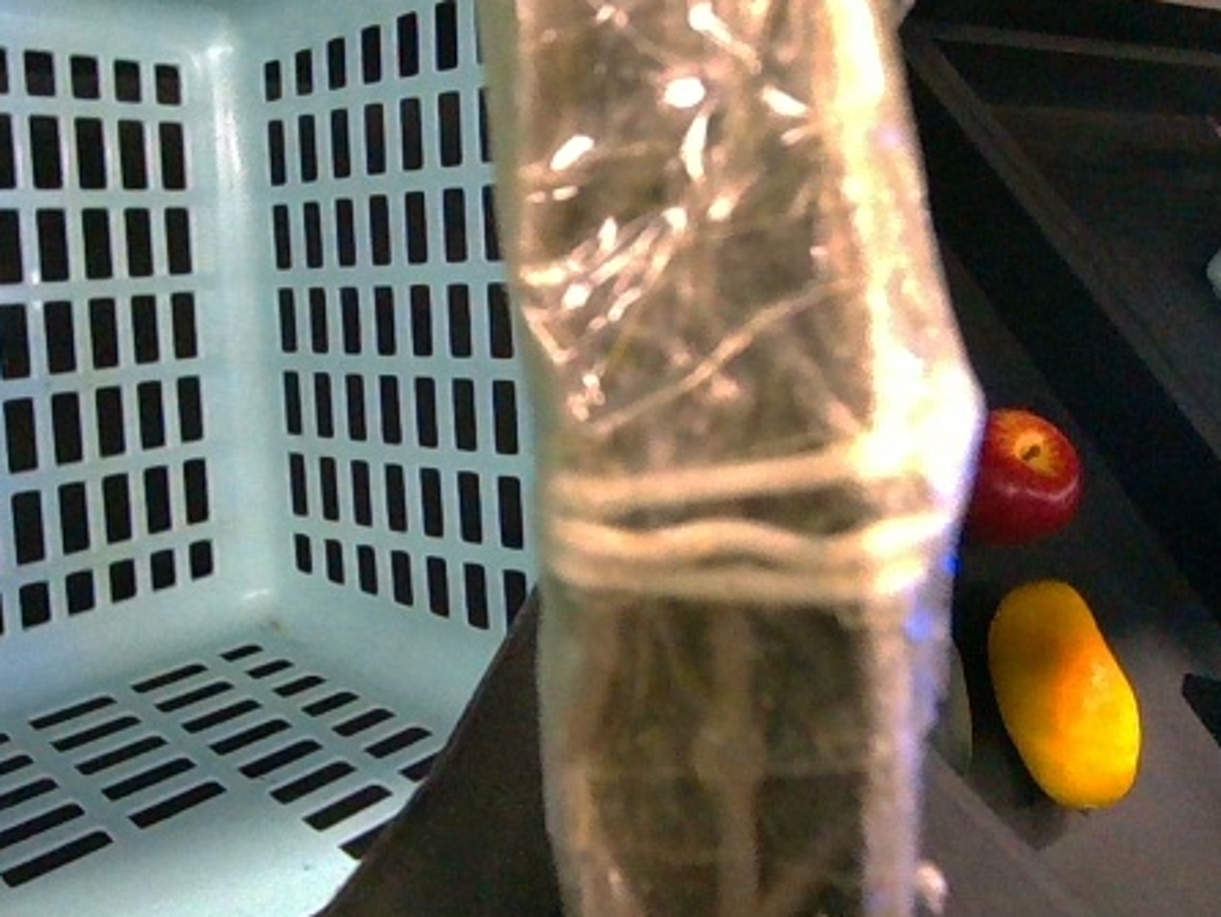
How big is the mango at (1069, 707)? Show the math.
Actual span ≈ 12.0 cm
Opposite edges: (1011, 591), (1115, 799)
Span in pixels = √((1115 - 1011)² + (799 - 591)²) = 233 px
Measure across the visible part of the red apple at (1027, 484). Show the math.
Actual span ≈ 7.9 cm
Opposite edges: (1015, 544), (1041, 418)
Span in pixels = √((1041 - 1015)² + (544 - 418)²) = 129 px
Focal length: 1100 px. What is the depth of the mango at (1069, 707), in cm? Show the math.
Depth = focal length × actual span / span in pixels = 1100 × 12.0 / 233 = 56.7 cm
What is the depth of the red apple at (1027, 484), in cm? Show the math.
Depth = focal length × actual span / span in pixels = 1100 × 7.9 / 129 = 67.4 cm
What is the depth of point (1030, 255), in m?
0.853
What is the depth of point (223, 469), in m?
0.347
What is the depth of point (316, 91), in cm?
31.5
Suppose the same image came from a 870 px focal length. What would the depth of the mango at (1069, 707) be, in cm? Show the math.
Depth = focal length × actual span / span in pixels = 870 × 12.0 / 233 = 44.8 cm
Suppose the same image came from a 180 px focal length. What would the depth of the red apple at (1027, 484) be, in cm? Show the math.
Depth = focal length × actual span / span in pixels = 180 × 7.9 / 129 = 11.0 cm
